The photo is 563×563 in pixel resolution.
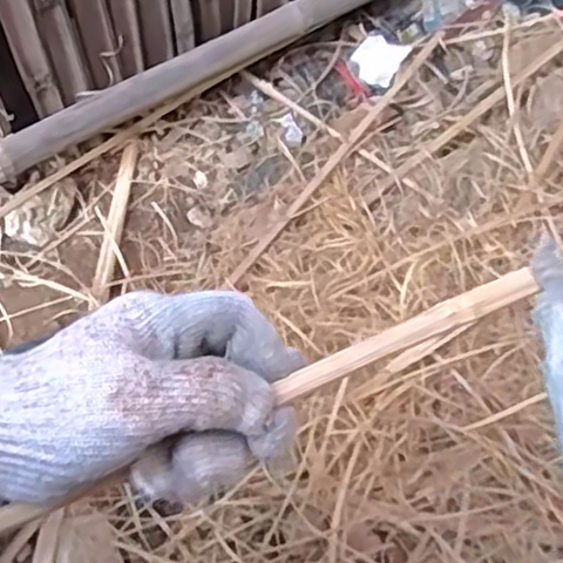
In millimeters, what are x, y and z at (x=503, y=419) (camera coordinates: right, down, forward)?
(206, 126, 786)

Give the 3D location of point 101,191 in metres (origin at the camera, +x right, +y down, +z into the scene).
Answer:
(-0.234, -0.116, 0.971)

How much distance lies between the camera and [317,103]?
39.91 inches

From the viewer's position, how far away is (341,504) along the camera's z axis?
2.511ft

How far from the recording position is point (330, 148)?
97.5cm

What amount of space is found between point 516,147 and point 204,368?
2.362 feet

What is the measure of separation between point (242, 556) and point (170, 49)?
0.575 meters

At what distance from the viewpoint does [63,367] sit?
0.328m

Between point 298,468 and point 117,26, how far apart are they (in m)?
0.522

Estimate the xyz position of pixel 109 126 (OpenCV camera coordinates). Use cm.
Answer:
(-20.7, -18.8, 89.8)

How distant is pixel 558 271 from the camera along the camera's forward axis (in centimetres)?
37.5

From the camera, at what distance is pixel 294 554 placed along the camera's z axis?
29.37 inches

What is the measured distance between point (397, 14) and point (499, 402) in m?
0.557

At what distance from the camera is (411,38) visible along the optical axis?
41.36 inches

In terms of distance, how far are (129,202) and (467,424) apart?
473 millimetres

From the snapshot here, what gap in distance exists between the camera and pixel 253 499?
2.557 ft

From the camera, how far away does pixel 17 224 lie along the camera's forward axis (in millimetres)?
920
